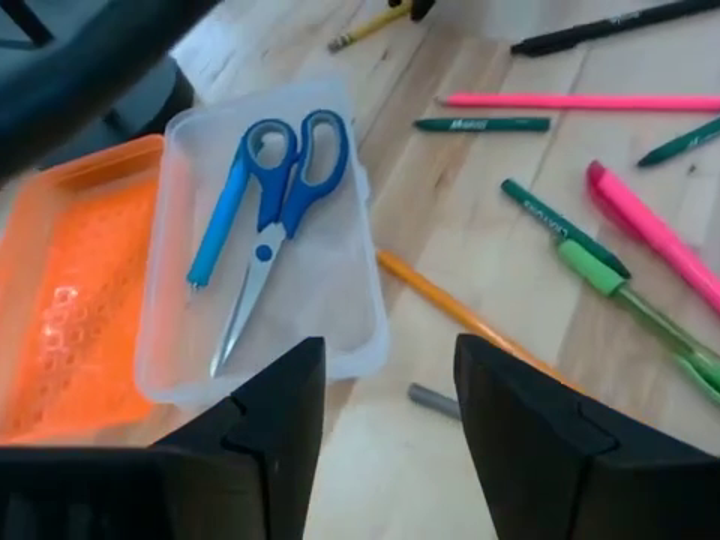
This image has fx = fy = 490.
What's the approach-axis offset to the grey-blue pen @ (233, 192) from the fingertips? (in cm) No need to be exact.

23 cm

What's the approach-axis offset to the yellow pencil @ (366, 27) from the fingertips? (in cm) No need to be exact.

36 cm

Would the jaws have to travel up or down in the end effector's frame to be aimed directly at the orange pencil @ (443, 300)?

down

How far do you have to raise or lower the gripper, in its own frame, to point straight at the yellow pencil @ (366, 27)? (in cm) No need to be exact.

up 11 cm

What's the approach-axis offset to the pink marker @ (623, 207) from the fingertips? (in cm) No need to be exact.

15 cm

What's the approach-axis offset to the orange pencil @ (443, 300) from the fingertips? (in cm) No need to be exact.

14 cm

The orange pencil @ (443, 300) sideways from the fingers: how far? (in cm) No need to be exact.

right 4 cm

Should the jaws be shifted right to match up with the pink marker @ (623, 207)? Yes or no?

yes

